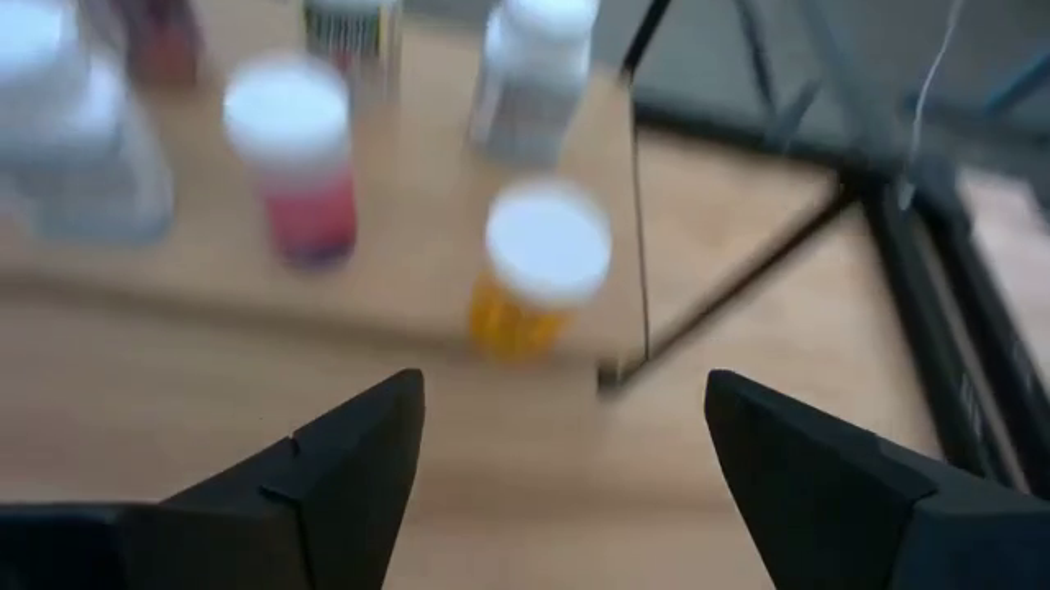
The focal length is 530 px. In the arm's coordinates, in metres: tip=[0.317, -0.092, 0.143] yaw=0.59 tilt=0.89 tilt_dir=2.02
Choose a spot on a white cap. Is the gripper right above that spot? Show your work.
White cap: at (548, 236)
Where the gripper would land: (485, 505)
Offset right in the picture ≈ 0.007 m
Offset up in the picture ≈ 0.073 m
Picture right, in the arm's axes = (cos(yaw), sin(yaw)) = (cos(0.59), sin(0.59)) = (0.831, 0.556)
Picture up, in the arm's axes = (-sin(yaw), cos(yaw)) = (-0.556, 0.831)
Move = offset right × picture right + offset up × picture up = 0.007 × (0.831, 0.556) + 0.073 × (-0.556, 0.831) = (-0.035, 0.065) m
Target = tip + move = (0.317, -0.092) + (-0.035, 0.065) = (0.282, -0.027) m
Distance to move = √((-0.035)² + 0.065²) = 0.074 m
Lined up (within 0.02 m)? 0.074 ≥ 0.02, so no
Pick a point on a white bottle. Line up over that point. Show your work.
White bottle: at (534, 74)
Where the gripper would land: (485, 505)
Offset right in the picture ≈ 0.004 m
Offset up in the picture ≈ 0.166 m
Picture right, in the arm's axes = (cos(yaw), sin(yaw)) = (cos(0.59), sin(0.59)) = (0.831, 0.556)
Picture up, in the arm's axes = (-sin(yaw), cos(yaw)) = (-0.556, 0.831)
Move = offset right × picture right + offset up × picture up = 0.004 × (0.831, 0.556) + 0.166 × (-0.556, 0.831) = (-0.089, 0.140) m
Target = tip + move = (0.317, -0.092) + (-0.089, 0.140) = (0.228, 0.048) m
Distance to move = √((-0.089)² + 0.140²) = 0.166 m
Lined up already (within 0.02 m)? 0.166 ≥ 0.02, so no
